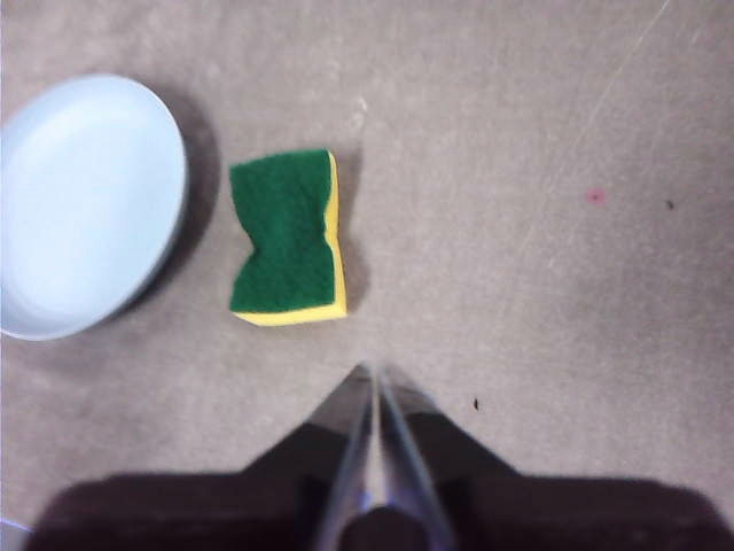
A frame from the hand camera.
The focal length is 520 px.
To measure how far the sponge located at (x=289, y=281) is from the gripper, holding the tape's zero end at the gripper, which way would the tape run as seen from the camera, right or left?
[A] right
[B] left
=> [B] left
If you covered the right half of this photo with your hand, would most of the plate located at (x=93, y=200) still be visible?
[A] yes
[B] no
=> [A] yes
Suppose another picture is butted against this photo's left edge. Is the plate located at (x=93, y=200) nearer that shared border than the opposite edge?
[A] no
[B] yes
=> [B] yes
